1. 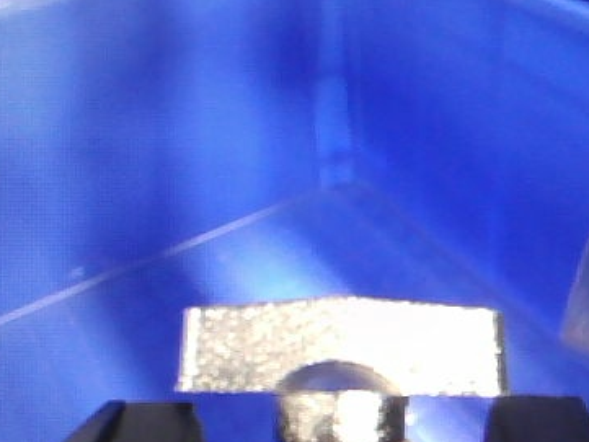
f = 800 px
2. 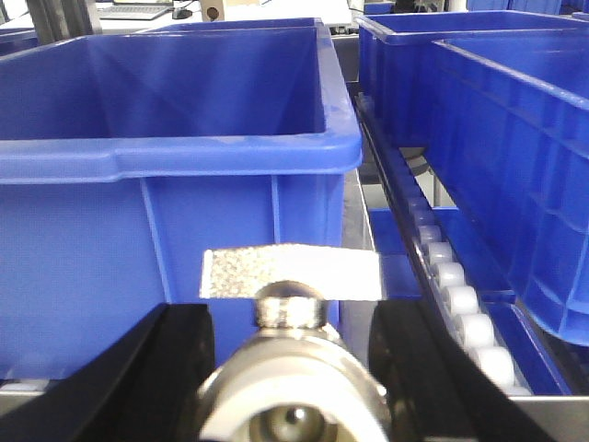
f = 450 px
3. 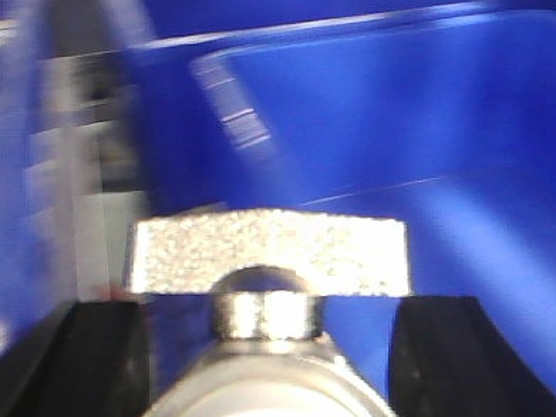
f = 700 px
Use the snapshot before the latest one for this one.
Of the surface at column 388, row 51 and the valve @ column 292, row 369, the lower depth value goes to the valve @ column 292, row 369.
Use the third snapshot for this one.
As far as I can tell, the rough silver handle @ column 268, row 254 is 3.8in from the camera.
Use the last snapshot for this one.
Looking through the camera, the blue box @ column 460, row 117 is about 25.5in away.
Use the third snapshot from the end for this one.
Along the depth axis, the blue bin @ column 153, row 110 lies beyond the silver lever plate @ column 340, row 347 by 11.4in.
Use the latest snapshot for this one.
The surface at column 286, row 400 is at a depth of 3.7in.
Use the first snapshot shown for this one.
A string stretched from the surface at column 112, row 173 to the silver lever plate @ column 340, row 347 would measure 12.3in.
